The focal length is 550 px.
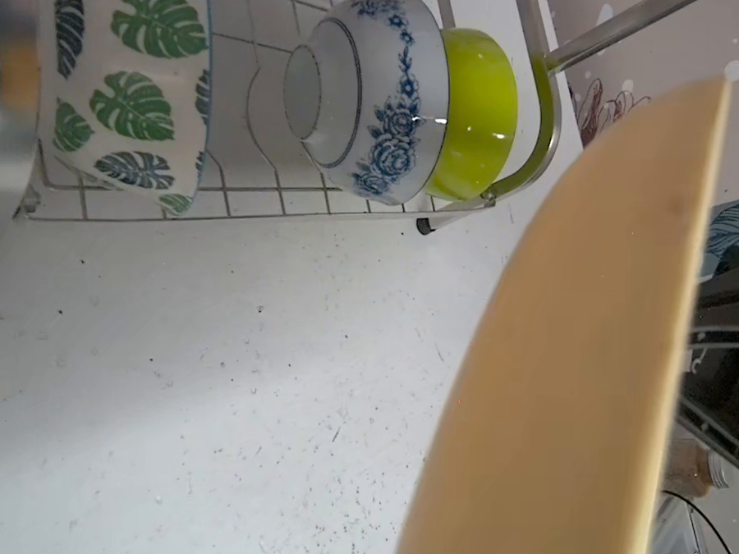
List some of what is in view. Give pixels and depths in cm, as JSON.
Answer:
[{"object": "green-leaf bowl", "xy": [126, 55], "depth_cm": 20.1}, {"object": "blue-white bowl", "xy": [372, 107], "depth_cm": 28.8}, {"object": "lime bowl", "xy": [479, 115], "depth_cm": 33.5}]

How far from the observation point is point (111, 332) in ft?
1.039

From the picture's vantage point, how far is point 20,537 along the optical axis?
11.00 inches

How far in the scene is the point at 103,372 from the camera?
12.25 inches

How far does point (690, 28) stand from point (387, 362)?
603 millimetres

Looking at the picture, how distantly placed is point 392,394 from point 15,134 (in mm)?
294

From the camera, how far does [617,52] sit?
0.750 metres

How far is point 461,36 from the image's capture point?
0.345m

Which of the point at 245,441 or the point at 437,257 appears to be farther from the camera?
the point at 437,257

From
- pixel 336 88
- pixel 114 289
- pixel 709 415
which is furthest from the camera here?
pixel 114 289

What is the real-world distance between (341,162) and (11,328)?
0.171m

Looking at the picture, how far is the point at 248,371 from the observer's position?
1.170ft

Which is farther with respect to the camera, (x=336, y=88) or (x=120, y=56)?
(x=336, y=88)

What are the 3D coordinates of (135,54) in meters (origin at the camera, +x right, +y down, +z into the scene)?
(-0.076, -0.070, 0.202)

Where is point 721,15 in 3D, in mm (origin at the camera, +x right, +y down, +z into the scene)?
(451, -315, 639)

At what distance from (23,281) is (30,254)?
0.50 inches

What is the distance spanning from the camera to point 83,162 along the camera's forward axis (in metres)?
0.228

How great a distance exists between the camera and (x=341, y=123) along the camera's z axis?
29.6 centimetres
